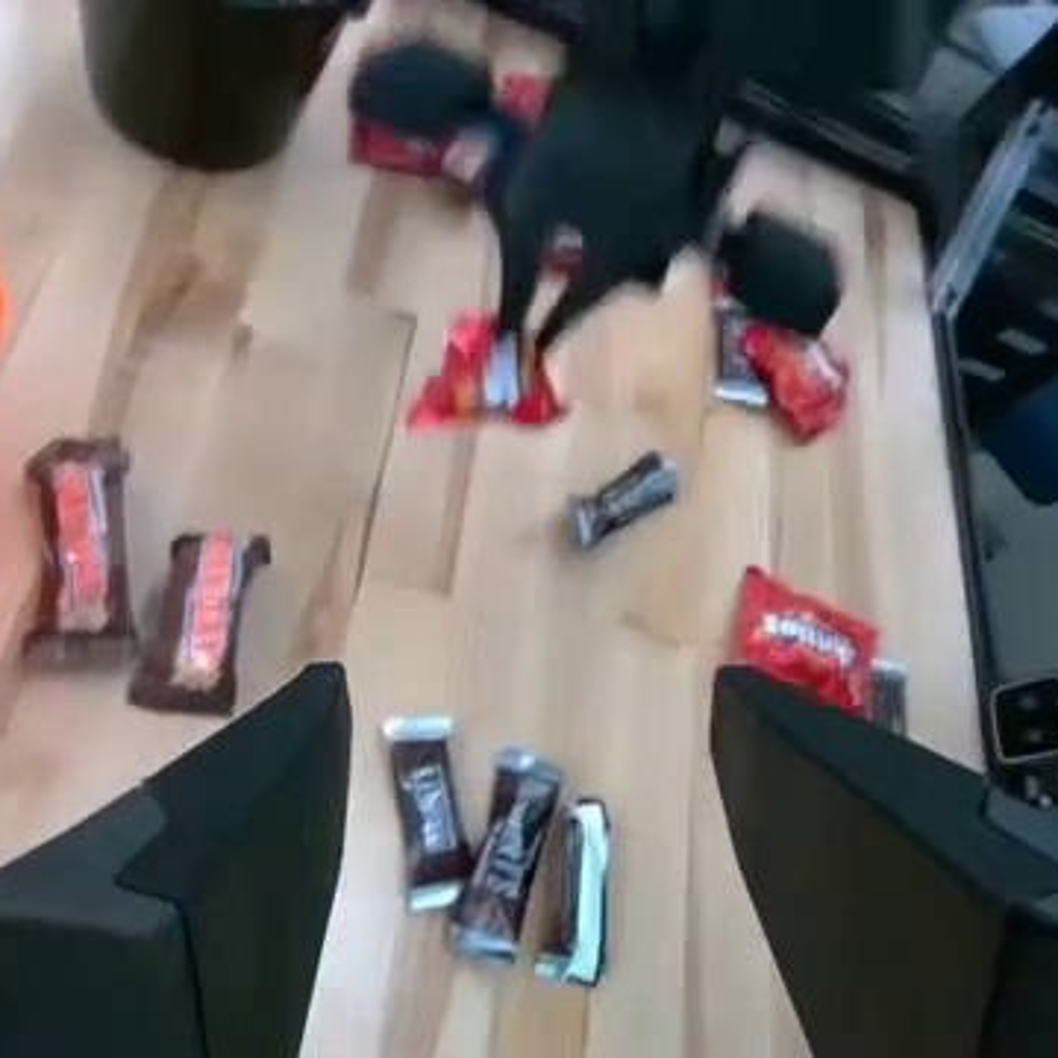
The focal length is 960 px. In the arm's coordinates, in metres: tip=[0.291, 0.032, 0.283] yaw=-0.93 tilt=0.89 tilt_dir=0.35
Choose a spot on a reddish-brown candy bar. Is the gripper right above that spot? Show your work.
Reddish-brown candy bar: pixel (77, 633)
Where the gripper would land: (217, 941)
Gap right in the picture ~ -0.067 m
Gap up in the picture ~ 0.106 m
Picture right, in the arm's axes = (cos(yaw), sin(yaw)) = (cos(-0.93), sin(-0.93)) = (0.598, -0.802)
Picture up, in the arm's axes = (-sin(yaw), cos(yaw)) = (0.802, 0.598)
Move = gap right * picture right + gap up * picture up = -0.067 * (0.598, -0.802) + 0.106 * (0.802, 0.598) = (0.045, 0.117) m
Target = tip + move = (0.291, 0.032) + (0.045, 0.117) = (0.336, 0.149) m
Length of the move = sqrt(0.045**2 + 0.117**2) = 0.125 m
Lined up (within 0.02 m)? 0.125 >= 0.02, so no
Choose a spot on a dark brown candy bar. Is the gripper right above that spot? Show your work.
Dark brown candy bar: pixel (189, 662)
Where the gripper would land: (217, 941)
Gap right in the picture ~ -0.024 m
Gap up in the picture ~ 0.099 m
Picture right, in the arm's axes = (cos(yaw), sin(yaw)) = (cos(-0.93), sin(-0.93)) = (0.598, -0.802)
Picture up, in the arm's axes = (-sin(yaw), cos(yaw)) = (0.802, 0.598)
Move = gap right * picture right + gap up * picture up = -0.024 * (0.598, -0.802) + 0.099 * (0.802, 0.598) = (0.065, 0.078) m
Target = tip + move = (0.291, 0.032) + (0.065, 0.078) = (0.356, 0.110) m
Length of the move = sqrt(0.065**2 + 0.078**2) = 0.102 m
Lined up (within 0.02 m)? 0.102 >= 0.02, so no
